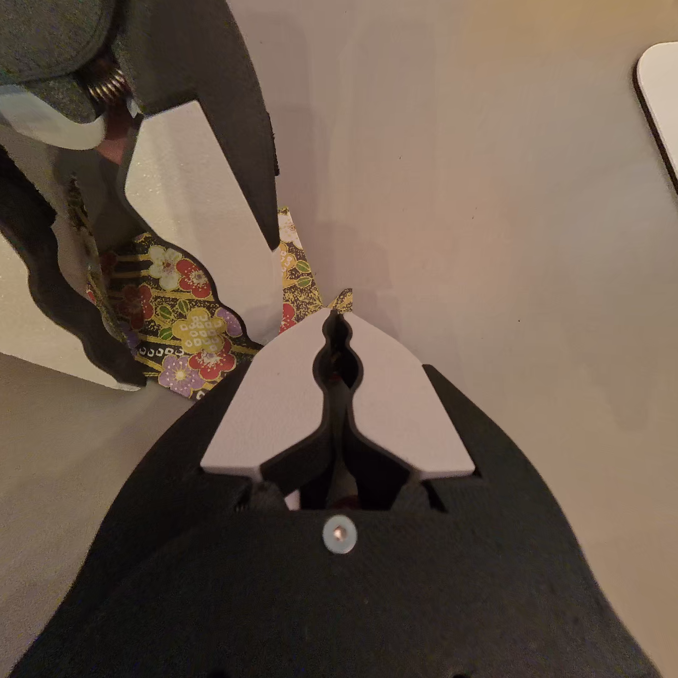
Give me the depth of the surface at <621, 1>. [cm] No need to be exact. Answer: The depth is 20 centimeters.
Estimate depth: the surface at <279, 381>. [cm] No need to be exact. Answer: Roughly 9 centimeters from the viewpoint.
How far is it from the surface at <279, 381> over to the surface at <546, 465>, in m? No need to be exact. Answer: approx 0.15 meters
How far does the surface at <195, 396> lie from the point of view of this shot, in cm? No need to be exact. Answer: Roughly 13 centimeters from the viewpoint.
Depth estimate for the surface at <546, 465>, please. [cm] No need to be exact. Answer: 15 centimeters or so.
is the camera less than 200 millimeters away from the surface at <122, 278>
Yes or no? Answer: Yes.
